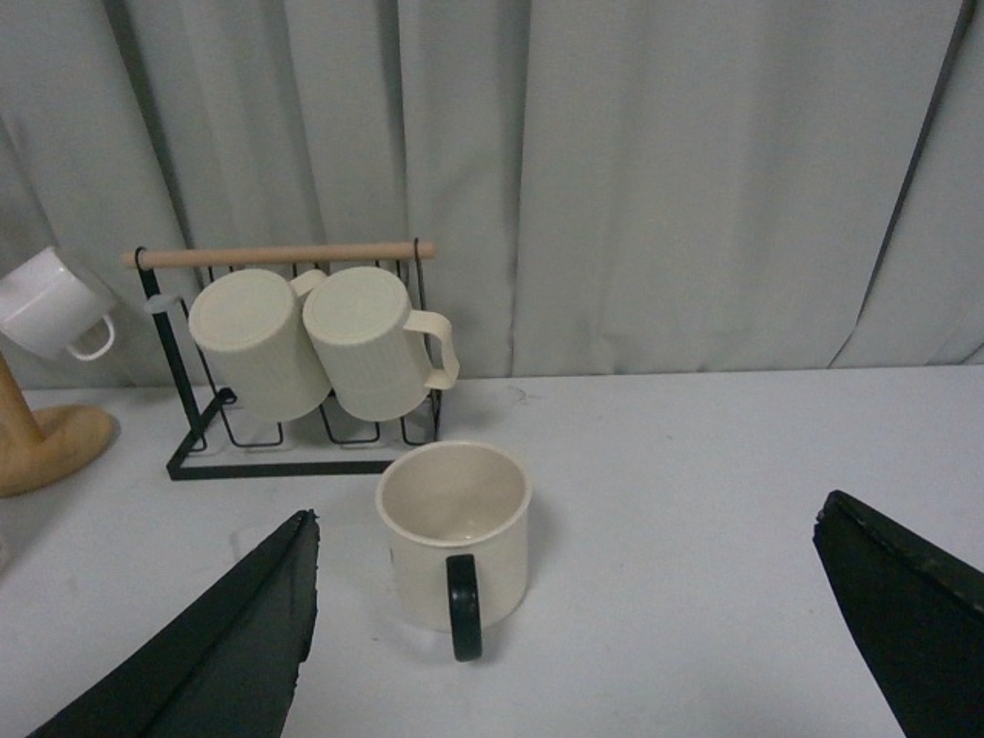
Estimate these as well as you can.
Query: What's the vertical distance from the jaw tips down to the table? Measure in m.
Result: Approx. 0.261 m
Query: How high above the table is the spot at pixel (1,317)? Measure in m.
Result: Approx. 0.141 m
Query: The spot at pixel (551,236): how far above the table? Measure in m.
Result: Approx. 0.167 m
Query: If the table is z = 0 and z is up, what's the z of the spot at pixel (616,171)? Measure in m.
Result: Approx. 0.222 m
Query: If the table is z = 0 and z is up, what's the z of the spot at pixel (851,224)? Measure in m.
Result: Approx. 0.171 m
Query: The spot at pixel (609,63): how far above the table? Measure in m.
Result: Approx. 0.303 m
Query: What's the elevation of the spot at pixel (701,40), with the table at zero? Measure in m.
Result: Approx. 0.317 m
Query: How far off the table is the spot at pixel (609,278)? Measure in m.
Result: Approx. 0.121 m
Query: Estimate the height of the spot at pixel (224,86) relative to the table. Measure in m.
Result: Approx. 0.293 m
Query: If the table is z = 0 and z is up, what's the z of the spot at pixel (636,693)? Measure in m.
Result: Approx. 0.000 m
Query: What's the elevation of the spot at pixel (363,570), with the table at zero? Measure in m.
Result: Approx. 0.000 m
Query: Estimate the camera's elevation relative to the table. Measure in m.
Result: Approx. 0.331 m
